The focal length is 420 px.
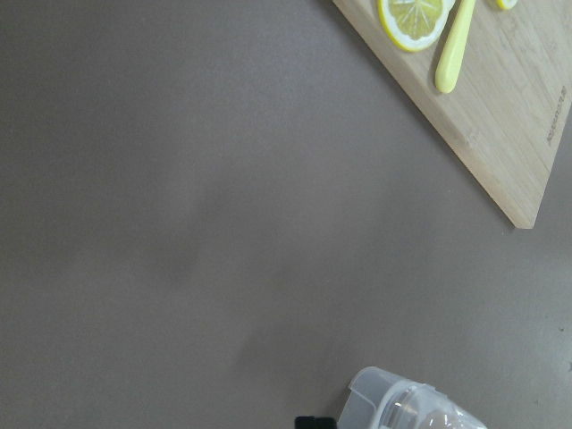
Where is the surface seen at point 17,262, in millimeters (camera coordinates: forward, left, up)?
(167, 108, -18)

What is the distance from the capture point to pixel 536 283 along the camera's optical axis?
18.16 inches

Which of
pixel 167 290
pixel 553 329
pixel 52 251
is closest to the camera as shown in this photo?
pixel 52 251

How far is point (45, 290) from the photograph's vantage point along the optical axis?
0.173 m

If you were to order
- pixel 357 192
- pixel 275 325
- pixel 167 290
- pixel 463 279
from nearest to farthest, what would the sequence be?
1. pixel 167 290
2. pixel 275 325
3. pixel 357 192
4. pixel 463 279

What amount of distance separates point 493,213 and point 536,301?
147 mm

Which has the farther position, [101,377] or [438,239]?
[438,239]

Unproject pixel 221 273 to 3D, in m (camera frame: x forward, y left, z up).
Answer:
(0.223, 0.035, -0.031)

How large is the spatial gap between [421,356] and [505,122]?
21.3 cm

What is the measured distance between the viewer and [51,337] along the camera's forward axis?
0.176m

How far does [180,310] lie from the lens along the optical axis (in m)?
0.210

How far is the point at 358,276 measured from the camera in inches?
11.31

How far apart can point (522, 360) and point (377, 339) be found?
25.0cm

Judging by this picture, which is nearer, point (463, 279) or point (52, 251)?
point (52, 251)

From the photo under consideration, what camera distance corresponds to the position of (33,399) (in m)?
0.173

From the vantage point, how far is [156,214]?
20.0cm

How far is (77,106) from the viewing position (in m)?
0.176

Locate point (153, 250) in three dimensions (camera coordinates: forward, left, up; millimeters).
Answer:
(200, 64, -16)

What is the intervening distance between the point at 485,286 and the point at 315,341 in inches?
8.35

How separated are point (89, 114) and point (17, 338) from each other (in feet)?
0.319

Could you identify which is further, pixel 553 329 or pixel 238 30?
pixel 553 329

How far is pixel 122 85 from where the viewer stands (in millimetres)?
187

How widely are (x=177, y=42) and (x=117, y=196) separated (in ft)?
0.261
